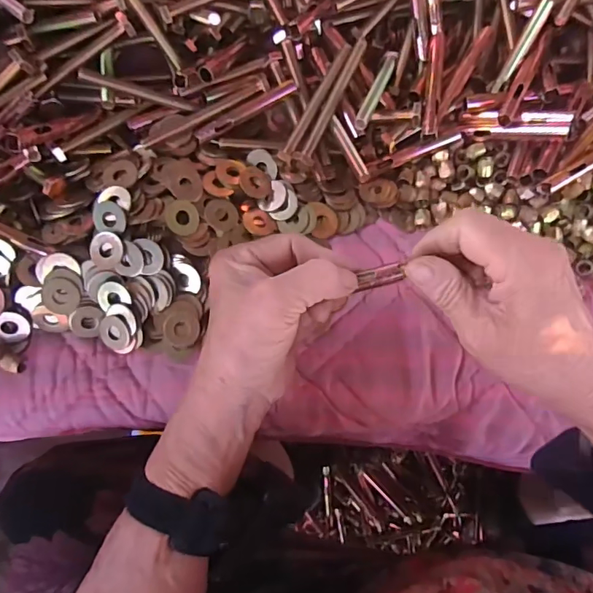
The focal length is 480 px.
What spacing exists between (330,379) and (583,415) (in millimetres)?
161

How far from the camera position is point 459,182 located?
38.1 cm

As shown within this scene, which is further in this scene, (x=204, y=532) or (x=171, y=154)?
(x=171, y=154)

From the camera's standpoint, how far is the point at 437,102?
361 millimetres

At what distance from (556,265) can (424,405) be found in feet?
0.48

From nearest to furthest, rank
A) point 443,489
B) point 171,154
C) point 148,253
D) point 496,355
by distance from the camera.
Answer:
point 496,355 → point 148,253 → point 171,154 → point 443,489

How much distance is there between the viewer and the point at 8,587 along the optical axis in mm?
280

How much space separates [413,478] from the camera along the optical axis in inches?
28.79

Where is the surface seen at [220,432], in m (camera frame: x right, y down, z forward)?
(-0.041, 0.076, 0.264)

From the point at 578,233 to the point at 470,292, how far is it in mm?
163

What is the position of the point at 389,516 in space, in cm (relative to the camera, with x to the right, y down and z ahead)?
(14.2, 33.2, 69.7)

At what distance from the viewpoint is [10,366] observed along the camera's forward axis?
334 millimetres

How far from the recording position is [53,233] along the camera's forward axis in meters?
0.35

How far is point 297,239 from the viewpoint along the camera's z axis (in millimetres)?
285

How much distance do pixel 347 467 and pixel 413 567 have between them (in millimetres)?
327

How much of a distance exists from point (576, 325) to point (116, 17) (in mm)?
366

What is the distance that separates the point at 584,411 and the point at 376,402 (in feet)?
0.45

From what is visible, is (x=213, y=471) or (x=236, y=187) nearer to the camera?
(x=213, y=471)

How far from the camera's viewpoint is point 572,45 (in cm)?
39.0

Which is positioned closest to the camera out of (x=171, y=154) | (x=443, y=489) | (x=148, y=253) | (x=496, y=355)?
(x=496, y=355)

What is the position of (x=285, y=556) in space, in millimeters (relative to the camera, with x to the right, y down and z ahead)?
(-7, 196, 349)

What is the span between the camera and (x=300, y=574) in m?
0.35

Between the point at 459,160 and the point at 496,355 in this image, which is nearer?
the point at 496,355
